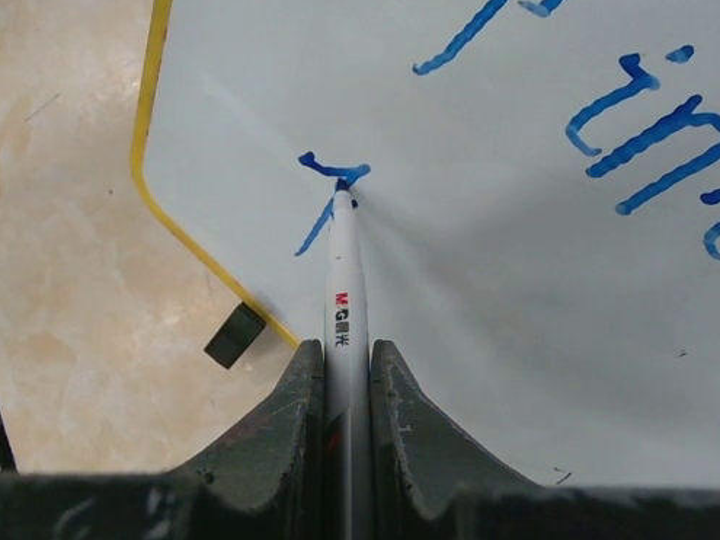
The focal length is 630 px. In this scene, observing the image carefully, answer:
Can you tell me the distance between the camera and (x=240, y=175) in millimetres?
205

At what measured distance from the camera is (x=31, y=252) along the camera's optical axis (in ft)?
0.92

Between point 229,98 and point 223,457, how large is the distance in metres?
0.13

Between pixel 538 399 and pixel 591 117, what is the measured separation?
89 millimetres

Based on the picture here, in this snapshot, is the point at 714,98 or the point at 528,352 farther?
the point at 528,352

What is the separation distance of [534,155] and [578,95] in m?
0.02

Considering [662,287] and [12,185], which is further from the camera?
[12,185]

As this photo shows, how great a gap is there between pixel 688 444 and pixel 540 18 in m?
0.11

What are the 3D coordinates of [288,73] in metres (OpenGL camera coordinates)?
(-0.019, 0.053, -0.169)

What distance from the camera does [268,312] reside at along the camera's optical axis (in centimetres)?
24.4

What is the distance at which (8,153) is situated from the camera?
0.28 meters

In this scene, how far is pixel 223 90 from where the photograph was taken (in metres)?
0.19

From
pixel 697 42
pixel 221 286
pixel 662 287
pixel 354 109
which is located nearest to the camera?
pixel 697 42

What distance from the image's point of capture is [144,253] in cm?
27.5

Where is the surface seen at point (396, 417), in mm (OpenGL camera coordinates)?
(5, -22, -95)

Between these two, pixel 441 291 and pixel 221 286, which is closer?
pixel 441 291

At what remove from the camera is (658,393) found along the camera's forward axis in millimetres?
157

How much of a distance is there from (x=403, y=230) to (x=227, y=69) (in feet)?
0.23

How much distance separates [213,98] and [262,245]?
5.3 centimetres

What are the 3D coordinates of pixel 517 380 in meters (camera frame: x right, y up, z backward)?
(0.046, -0.033, -0.184)

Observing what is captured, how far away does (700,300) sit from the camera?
0.14 m

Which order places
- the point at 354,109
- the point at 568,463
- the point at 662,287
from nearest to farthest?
the point at 662,287, the point at 354,109, the point at 568,463

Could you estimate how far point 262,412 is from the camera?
97 mm
